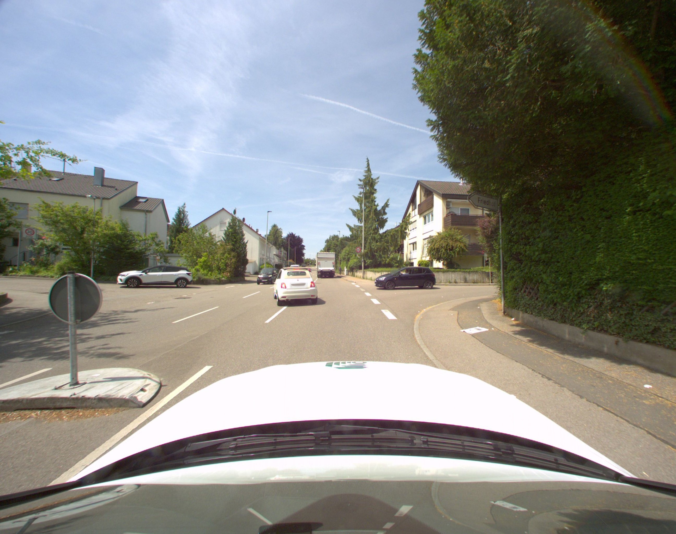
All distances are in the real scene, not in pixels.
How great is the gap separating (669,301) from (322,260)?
33133 mm

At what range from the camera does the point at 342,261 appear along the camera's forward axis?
172 ft

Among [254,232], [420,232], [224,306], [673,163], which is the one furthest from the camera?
[254,232]

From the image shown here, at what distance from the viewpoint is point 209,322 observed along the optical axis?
723cm

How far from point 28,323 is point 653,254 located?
13.4 metres

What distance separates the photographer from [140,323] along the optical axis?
701 centimetres

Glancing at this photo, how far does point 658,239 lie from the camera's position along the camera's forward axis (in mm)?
2958

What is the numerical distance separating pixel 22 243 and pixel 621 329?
3764cm

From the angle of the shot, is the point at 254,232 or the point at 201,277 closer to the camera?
the point at 201,277

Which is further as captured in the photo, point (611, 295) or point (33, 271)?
point (33, 271)

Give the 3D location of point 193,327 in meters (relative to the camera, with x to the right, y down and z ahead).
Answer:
(-3.91, 1.60, 6.61)

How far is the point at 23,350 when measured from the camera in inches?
191

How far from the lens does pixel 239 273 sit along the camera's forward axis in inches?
1094

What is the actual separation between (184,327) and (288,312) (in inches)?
119

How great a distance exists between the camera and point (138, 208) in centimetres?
2718

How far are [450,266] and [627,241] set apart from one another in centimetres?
1955

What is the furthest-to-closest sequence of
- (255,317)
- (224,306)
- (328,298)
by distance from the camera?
(328,298), (224,306), (255,317)

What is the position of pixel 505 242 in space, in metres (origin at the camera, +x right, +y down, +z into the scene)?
(4.13, -0.57, 6.41)

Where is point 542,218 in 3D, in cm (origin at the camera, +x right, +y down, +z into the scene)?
(375, -86, 474)

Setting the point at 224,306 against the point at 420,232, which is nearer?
the point at 224,306

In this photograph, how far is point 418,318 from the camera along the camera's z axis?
286 inches

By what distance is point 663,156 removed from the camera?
2.96 m

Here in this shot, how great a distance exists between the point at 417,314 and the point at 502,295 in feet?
7.77
